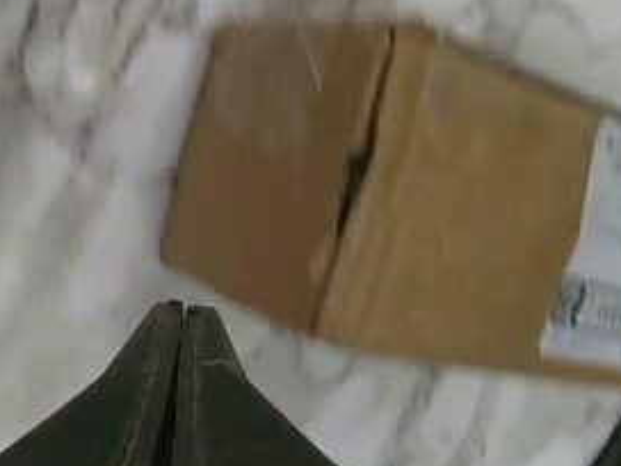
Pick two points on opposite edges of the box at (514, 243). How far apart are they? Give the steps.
Real size ~ 7.0 cm
Endpoints: (479, 367), (558, 90)
Size in pixels = sqrt((558 - 479)**2 + (367 - 90)**2) = 288 px
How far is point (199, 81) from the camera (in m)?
0.249
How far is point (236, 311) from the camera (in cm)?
27.2
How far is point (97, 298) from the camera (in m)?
0.248
